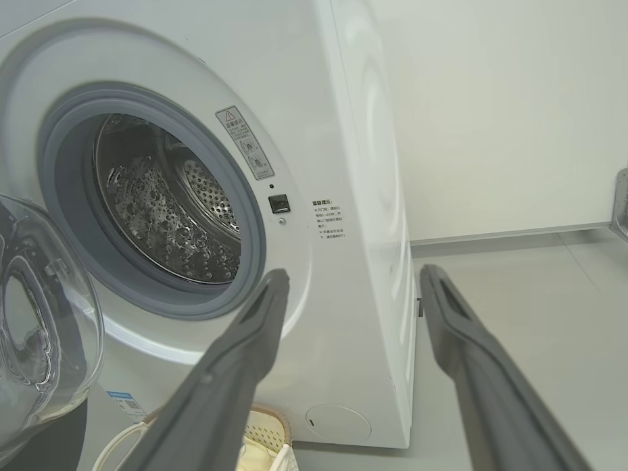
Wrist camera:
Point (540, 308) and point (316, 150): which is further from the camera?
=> point (540, 308)
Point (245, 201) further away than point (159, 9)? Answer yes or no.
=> Yes.
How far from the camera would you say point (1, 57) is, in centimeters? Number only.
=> 42.2
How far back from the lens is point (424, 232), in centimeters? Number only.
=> 106.7
